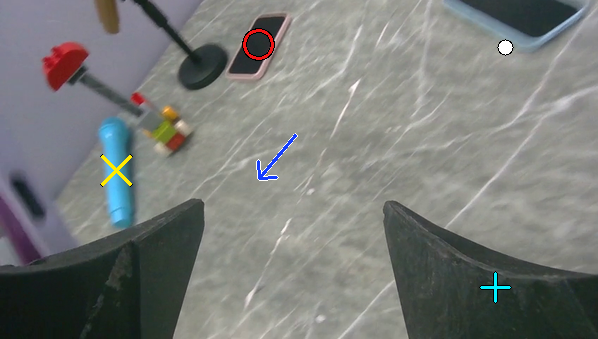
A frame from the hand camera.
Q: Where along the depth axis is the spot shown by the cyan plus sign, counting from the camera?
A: 0.062 m
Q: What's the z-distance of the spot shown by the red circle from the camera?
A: 0.546 m
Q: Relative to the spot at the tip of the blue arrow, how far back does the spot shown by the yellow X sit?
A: 0.091 m
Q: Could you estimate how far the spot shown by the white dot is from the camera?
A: 0.364 m
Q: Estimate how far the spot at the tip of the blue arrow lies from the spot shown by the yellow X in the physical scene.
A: 0.270 m
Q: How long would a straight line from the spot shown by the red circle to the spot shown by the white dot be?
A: 0.380 m
